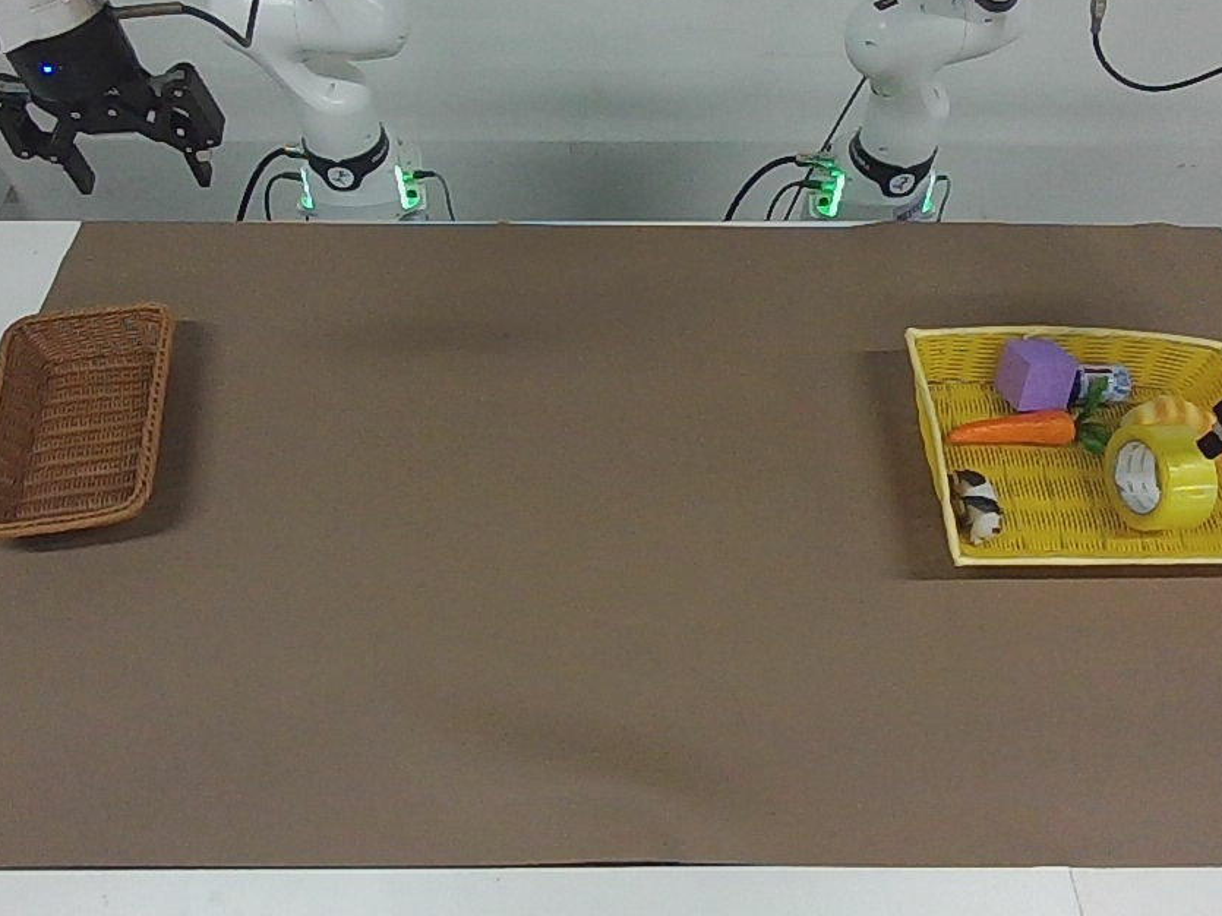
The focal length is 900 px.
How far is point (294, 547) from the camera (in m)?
0.952
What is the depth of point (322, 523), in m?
0.971
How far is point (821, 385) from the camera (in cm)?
109.2
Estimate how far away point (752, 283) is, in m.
1.188
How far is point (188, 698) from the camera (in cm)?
85.8
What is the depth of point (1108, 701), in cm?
86.8
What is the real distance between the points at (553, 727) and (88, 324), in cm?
72.7
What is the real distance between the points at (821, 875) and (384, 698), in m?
0.426
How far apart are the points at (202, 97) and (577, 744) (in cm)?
63.1
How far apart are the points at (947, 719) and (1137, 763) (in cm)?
17.4
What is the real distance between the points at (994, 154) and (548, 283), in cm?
125.9
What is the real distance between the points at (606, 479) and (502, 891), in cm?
41.8
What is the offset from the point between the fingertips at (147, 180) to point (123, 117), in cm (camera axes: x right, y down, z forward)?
2.3, -2.6, -7.9
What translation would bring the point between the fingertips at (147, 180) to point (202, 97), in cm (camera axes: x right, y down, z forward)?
7.1, -4.7, -5.9
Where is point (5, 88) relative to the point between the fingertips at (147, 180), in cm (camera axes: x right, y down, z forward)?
-5.2, -4.3, -9.2
